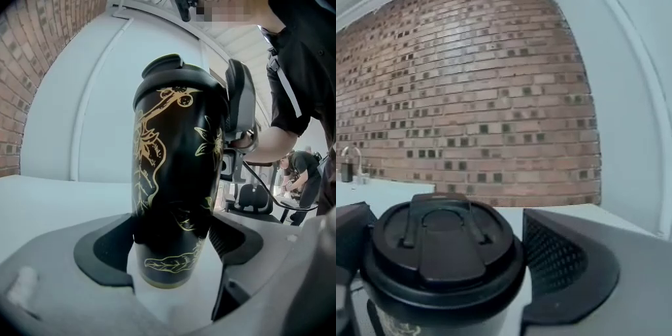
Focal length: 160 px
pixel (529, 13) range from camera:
71.7 cm
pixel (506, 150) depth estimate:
76.7 cm
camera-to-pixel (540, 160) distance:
77.4 cm
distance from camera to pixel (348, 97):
71.1 cm
